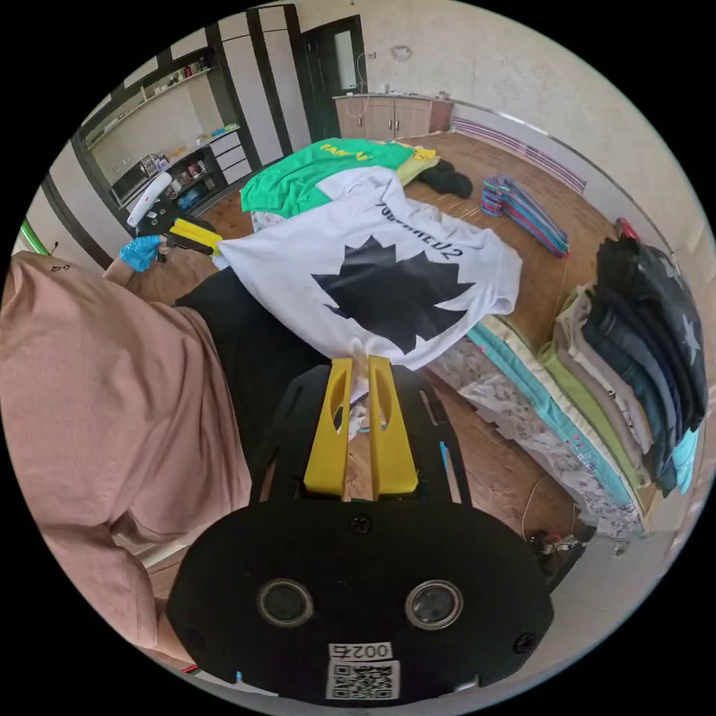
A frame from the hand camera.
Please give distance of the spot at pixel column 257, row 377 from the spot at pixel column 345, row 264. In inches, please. 12.3 in
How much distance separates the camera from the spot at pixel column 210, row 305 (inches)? 14.6 in
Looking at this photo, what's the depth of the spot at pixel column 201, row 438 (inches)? 8.9 in
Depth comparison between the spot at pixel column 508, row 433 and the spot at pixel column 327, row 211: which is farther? The spot at pixel column 508, row 433
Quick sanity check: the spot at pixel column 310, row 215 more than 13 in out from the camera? Yes
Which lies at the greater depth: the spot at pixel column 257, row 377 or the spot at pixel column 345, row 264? The spot at pixel column 345, row 264
